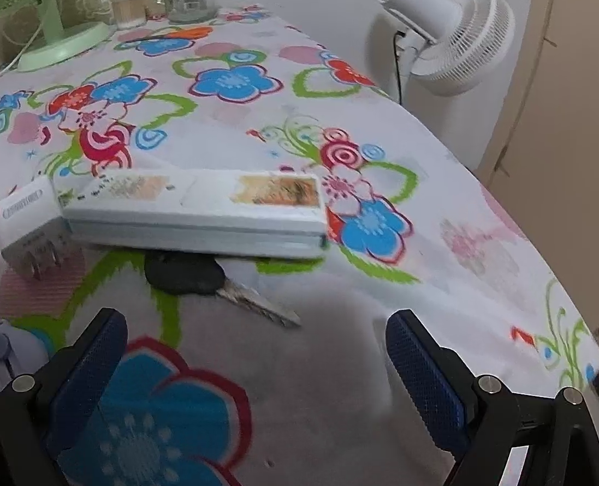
whether pixel 154,440 is farther from the viewer than pixel 386,86
A: Yes
B: No
B
Guess how far pixel 318,295 is from the lens.
A: 14 cm
B: 7 cm
A
How far from pixel 27,297 is pixel 386,86?
A: 54 cm
B: 90 cm
C: 19 cm
D: 32 cm
B
Can you tell how far pixel 27,297 is from the camera?
A: 49 cm
B: 25 cm
C: 13 cm
D: 97 cm
C
does pixel 314,375 exceed 20 cm in distance from the camera
A: Yes
B: No
B
Are the camera and pixel 287,411 separated by more than 20 cm?
A: Yes
B: No
B
Estimate how far from the lens pixel 269,484 is.
A: 15 cm
B: 23 cm
C: 6 cm
D: 9 cm
D
Taking depth into account, what's the distance between pixel 287,411 and pixel 318,295?
A: 5 cm
B: 3 cm
A
